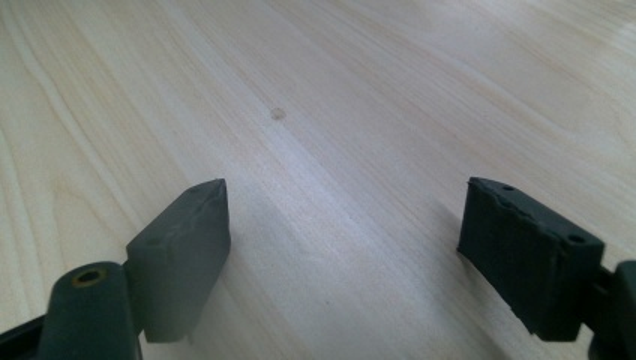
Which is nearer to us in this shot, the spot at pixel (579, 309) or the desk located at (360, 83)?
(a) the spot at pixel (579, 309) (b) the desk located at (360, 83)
(a) the spot at pixel (579, 309)
